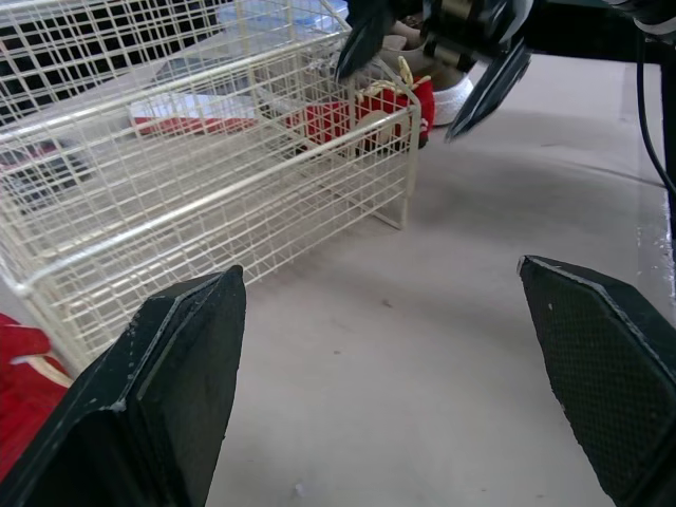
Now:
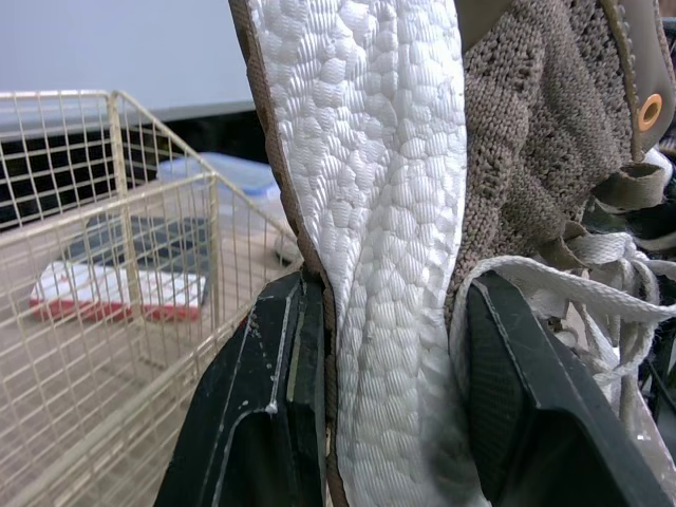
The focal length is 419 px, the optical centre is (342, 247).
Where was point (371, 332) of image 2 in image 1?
out of view
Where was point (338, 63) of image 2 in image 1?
out of view
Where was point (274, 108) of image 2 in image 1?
out of view
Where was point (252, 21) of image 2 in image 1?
out of view
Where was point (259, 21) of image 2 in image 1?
out of view
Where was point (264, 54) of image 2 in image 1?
out of view
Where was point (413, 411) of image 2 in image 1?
out of view
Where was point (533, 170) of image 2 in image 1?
out of view
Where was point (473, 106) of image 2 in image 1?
out of view
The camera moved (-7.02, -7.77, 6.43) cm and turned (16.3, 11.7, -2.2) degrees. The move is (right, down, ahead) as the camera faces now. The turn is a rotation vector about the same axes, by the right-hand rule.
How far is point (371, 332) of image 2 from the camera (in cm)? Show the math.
Same point in image 1: out of view, so can't triangulate
Depth by eye ≈ 7.8 cm
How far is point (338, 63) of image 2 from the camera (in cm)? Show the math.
Same point in image 1: out of view, so can't triangulate
Depth by eye ≈ 8.2 cm
